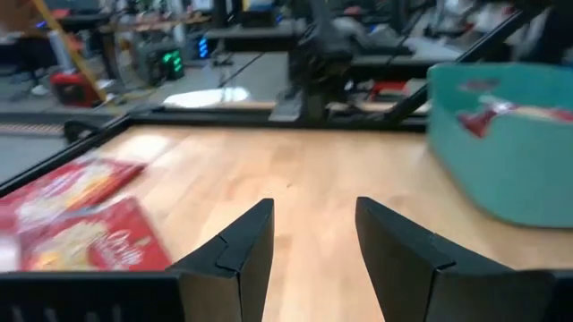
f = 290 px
Hit the basket at (508, 165) sideways toward the farthest side edge of the frame. Which way is that, left or right? Answer: Left
Pushed sideways the short way to the frame's border, which border does the basket at (508, 165) hit, right or left? Answer: Right
